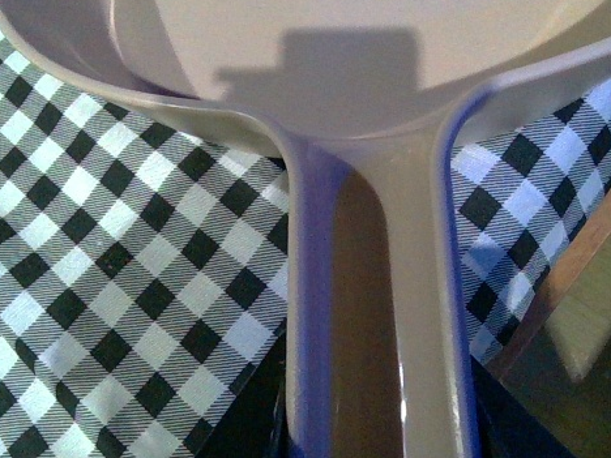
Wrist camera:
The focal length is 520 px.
What is the distance between the camera and point (60, 133)? No need to be exact. Reply in plain English.

Somewhere near 20 cm.

How far does point (443, 415) lie from the point of view of this shot? No need to be exact. Reply in plain English.

8 cm.

how far between point (501, 439) and point (99, 315)
No need to be exact. Reply in plain English.

roughly 13 cm

